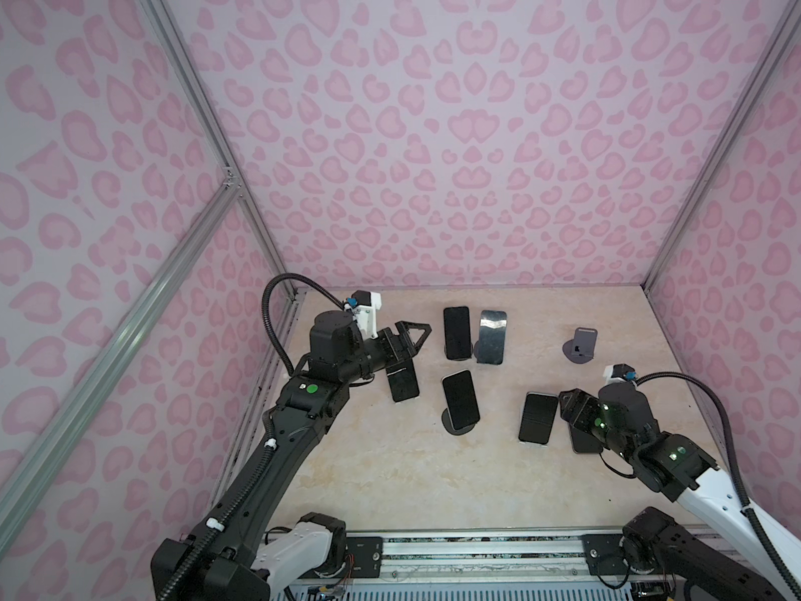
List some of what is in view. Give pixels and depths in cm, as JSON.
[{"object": "black phone on round stand", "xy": [459, 388], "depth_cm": 83.7}, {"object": "grey round phone stand", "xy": [580, 349], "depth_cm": 102.7}, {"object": "black phone", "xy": [457, 321], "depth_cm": 99.5}]
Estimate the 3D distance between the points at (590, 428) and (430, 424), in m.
0.397
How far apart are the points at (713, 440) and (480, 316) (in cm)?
65.6
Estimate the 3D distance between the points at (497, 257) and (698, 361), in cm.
64.5
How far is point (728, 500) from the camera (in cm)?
48.6
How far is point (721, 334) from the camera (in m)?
0.966
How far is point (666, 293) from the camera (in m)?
1.198
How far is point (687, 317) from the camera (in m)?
1.098
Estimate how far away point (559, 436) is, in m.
0.912
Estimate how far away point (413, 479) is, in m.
0.850
